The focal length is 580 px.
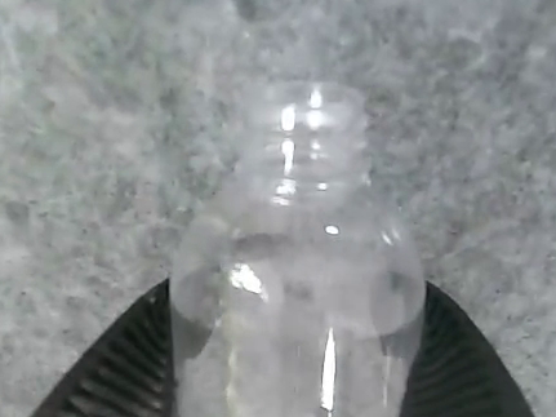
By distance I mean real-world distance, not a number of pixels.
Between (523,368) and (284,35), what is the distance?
0.091 meters

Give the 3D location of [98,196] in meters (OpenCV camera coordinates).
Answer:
(-0.034, -0.002, 0.114)

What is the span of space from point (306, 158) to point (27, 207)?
54mm

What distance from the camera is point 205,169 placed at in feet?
0.362

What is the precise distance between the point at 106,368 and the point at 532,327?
8.8cm

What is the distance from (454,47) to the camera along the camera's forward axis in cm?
10.0

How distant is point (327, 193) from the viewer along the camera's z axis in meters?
0.105

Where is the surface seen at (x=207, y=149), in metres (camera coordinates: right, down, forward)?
(-0.013, -0.011, 0.109)

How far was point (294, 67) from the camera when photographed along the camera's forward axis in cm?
10.2

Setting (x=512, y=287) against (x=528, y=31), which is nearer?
(x=528, y=31)

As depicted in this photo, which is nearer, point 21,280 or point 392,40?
point 392,40

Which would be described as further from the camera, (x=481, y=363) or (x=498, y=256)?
(x=498, y=256)

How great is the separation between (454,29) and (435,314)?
52 millimetres

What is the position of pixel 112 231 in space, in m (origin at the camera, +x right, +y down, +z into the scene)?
(-0.032, 0.004, 0.116)

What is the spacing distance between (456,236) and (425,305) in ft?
0.052

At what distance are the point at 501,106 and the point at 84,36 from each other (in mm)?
75

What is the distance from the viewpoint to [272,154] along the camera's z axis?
4.08 inches

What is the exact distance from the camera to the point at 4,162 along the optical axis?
0.364 ft

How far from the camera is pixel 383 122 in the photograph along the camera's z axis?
0.348ft

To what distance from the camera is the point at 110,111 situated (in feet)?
0.349

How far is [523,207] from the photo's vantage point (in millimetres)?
113
